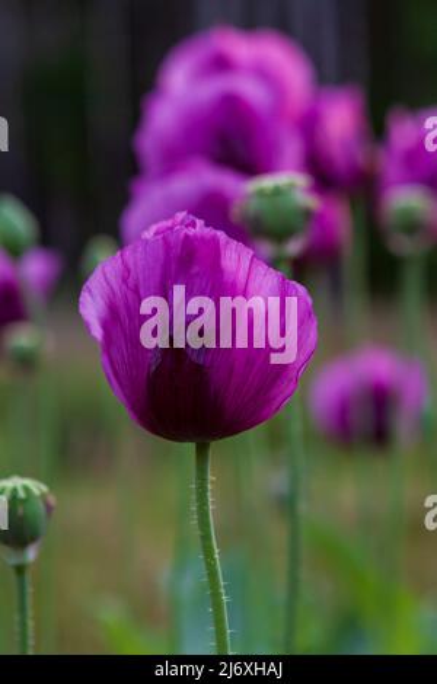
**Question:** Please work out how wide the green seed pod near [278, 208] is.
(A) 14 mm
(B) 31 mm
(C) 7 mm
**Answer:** B

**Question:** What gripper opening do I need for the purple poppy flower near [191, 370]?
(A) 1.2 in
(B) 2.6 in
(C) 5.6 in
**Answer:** B

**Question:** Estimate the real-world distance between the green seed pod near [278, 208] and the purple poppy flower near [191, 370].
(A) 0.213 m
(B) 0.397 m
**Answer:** A

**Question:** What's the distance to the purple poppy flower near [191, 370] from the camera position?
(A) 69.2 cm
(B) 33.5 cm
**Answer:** A

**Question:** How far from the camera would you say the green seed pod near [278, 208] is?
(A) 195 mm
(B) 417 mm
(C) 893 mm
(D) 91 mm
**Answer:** C

